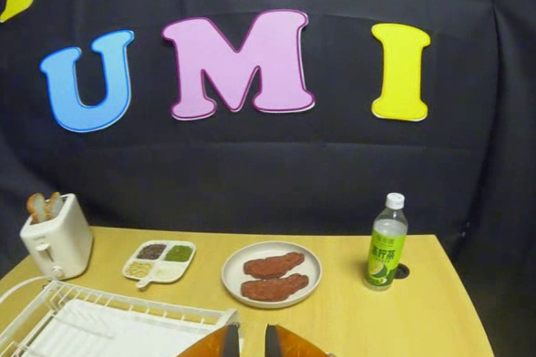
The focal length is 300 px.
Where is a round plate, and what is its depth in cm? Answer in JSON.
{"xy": [234, 277], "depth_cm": 57.3}
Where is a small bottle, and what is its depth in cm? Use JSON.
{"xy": [386, 241], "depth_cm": 45.6}
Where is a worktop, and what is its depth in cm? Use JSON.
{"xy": [394, 336], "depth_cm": 40.0}
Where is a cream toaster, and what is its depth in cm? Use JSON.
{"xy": [56, 241], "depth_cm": 53.4}
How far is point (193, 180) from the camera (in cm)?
75.8
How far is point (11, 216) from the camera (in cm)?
81.8
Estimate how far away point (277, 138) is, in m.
0.691
